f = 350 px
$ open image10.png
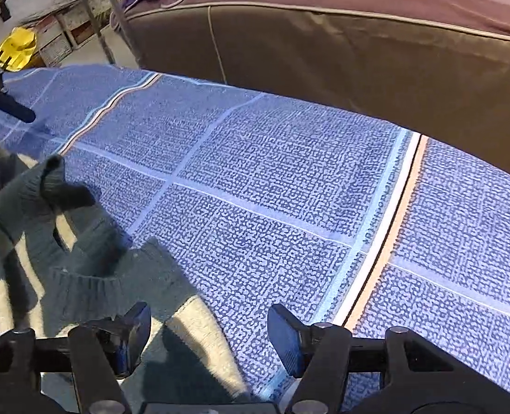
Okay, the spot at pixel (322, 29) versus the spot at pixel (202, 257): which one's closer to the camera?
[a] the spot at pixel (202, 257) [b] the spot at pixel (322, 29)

[a] the spot at pixel (202, 257)

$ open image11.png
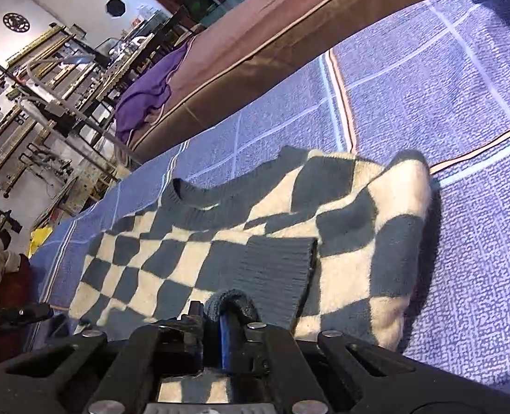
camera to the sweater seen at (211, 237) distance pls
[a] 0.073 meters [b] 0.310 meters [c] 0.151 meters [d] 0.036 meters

[b] 0.310 meters

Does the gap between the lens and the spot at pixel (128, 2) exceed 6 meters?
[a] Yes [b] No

[b] No

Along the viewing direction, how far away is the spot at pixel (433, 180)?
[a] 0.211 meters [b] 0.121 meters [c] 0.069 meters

[a] 0.211 meters

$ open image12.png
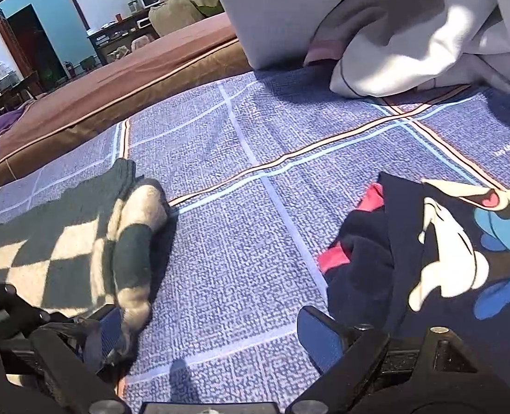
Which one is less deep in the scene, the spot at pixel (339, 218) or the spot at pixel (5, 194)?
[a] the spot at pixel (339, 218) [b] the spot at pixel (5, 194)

[a] the spot at pixel (339, 218)

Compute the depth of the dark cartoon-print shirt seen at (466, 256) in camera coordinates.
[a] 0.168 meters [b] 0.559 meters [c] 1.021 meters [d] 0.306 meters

[a] 0.168 meters

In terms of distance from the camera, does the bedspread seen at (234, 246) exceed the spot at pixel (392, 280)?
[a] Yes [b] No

[a] Yes

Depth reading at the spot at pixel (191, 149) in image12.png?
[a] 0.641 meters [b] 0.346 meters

[b] 0.346 meters

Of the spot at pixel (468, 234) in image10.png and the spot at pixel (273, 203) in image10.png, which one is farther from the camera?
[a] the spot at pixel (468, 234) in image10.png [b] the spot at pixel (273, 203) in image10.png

[b] the spot at pixel (273, 203) in image10.png

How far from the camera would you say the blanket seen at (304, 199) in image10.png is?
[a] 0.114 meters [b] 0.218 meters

[b] 0.218 meters

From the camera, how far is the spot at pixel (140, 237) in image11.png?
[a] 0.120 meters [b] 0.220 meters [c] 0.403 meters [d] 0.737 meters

[c] 0.403 meters

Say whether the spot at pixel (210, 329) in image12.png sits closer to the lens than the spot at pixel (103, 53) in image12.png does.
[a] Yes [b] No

[a] Yes

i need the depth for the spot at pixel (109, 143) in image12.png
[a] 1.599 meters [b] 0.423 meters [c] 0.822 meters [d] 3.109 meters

[b] 0.423 meters

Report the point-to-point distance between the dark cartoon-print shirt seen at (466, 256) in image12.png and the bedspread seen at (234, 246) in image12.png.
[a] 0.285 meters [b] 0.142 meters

[b] 0.142 meters

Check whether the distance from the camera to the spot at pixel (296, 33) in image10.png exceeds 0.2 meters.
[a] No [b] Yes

[b] Yes

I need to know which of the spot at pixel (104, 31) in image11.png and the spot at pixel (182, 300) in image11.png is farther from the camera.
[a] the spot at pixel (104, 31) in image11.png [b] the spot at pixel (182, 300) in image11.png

[a] the spot at pixel (104, 31) in image11.png

